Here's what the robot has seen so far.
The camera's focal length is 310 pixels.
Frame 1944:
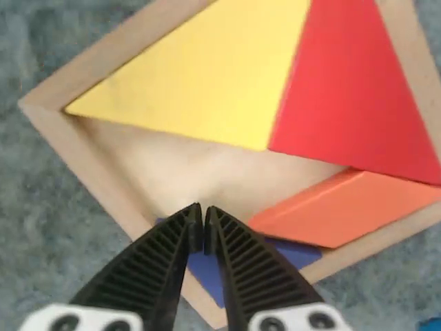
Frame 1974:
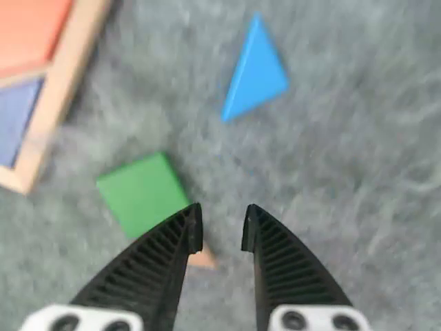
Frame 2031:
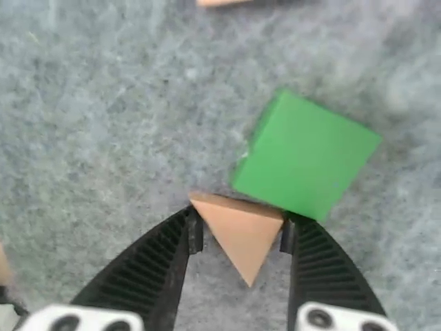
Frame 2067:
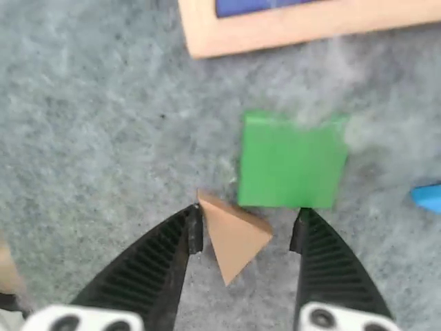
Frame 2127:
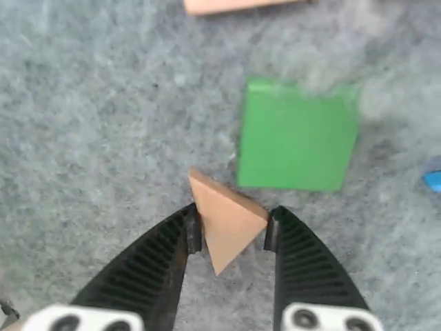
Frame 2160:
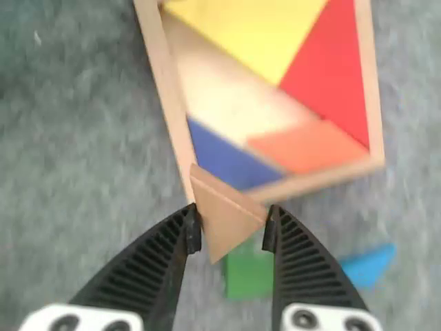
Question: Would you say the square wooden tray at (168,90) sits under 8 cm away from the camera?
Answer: No.

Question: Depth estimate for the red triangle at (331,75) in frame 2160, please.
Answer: About 17.0 cm.

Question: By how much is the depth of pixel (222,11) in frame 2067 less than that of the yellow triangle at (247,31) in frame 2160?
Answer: 7.0 cm.

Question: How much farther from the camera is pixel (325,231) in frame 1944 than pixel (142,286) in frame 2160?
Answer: 3.6 cm.

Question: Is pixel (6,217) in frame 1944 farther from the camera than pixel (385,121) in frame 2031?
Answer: Yes.

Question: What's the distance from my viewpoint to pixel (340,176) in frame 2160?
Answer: About 18.5 cm.

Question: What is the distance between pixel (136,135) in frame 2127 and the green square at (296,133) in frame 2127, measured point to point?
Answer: About 5.3 cm.

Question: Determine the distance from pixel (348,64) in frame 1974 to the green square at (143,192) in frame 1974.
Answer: About 11.1 cm.

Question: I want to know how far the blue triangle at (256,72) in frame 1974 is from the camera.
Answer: About 13.2 cm.

